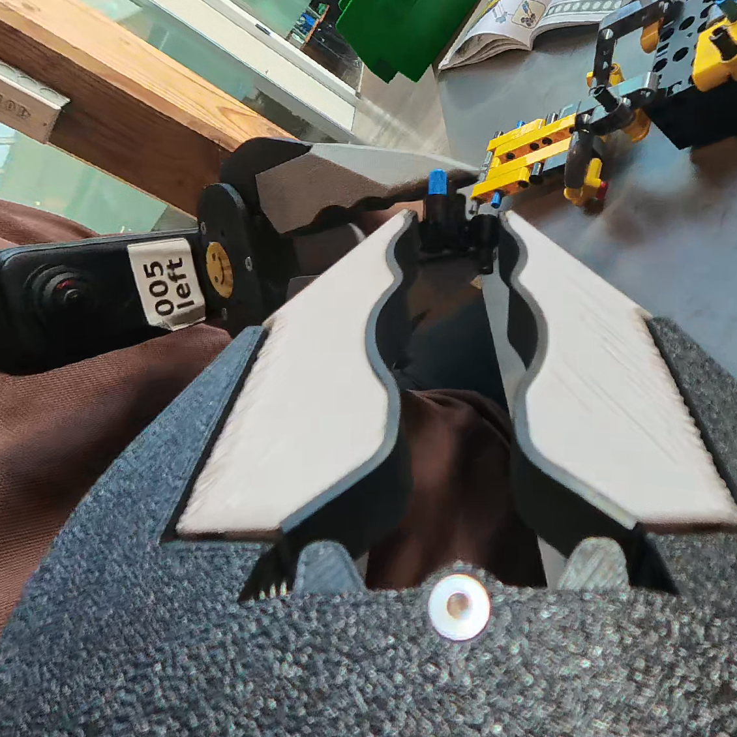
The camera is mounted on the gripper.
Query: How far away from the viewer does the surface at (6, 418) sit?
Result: 0.249 m
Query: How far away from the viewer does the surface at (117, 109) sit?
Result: 0.847 m
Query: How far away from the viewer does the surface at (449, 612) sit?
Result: 0.057 m
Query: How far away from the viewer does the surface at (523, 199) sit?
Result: 0.253 m
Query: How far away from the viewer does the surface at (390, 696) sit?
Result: 0.052 m
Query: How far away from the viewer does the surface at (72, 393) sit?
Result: 0.266 m
